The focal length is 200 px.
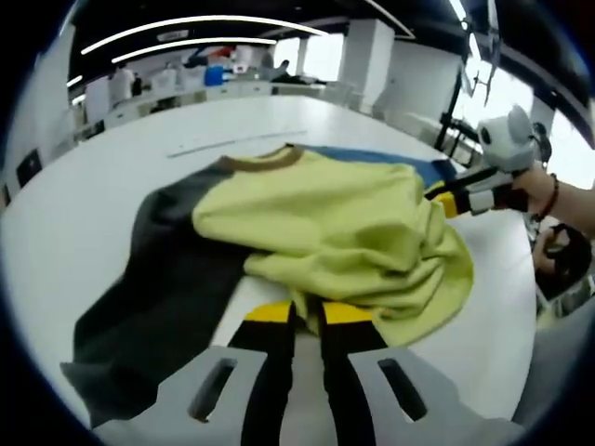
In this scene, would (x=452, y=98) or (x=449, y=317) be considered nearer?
(x=449, y=317)

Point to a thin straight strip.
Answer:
(231, 141)

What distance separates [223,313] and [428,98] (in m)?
4.84

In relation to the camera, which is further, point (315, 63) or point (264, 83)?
point (315, 63)

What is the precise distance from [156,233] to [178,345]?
0.08m

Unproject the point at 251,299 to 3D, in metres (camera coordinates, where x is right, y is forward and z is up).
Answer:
(-0.036, 0.123, -0.055)

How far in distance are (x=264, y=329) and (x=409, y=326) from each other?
102 mm

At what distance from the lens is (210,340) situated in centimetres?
9.4

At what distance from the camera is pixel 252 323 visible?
0.276 ft

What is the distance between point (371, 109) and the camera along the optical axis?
122.31 inches

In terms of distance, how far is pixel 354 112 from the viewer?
0.75m

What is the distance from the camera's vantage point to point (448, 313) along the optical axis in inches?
4.61

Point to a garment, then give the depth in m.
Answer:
(325, 214), 0.151 m

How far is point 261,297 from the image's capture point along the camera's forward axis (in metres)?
0.12

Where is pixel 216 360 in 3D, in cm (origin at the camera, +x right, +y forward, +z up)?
(-3.2, 5.2, -5.2)

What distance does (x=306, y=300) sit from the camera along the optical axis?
0.12 meters

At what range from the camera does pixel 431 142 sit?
1575 mm

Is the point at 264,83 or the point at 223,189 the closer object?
the point at 223,189

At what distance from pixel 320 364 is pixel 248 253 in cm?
9.4

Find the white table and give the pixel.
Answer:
[84,195]
